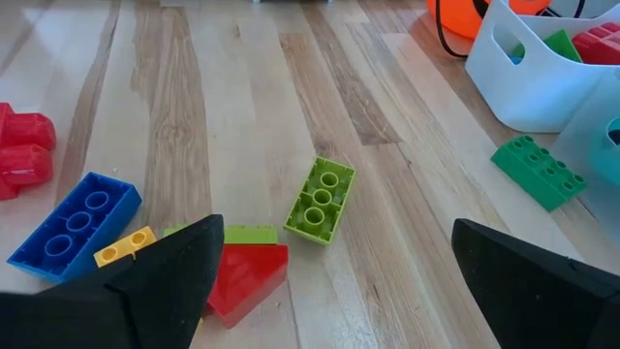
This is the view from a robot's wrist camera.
What gripper opening do I need for the blue brick located at x=72, y=218, in metres? 0.037 meters
Estimate depth: the blue brick located at x=72, y=218. Measure in metres. 0.186 meters
Estimate the distance from the camera to the red wedge brick located at x=246, y=276. Measure in metres. 0.167 meters
Work out how far the light green brick located at x=320, y=198 is from the camera's viewpoint. Measure in metres. 0.219 meters
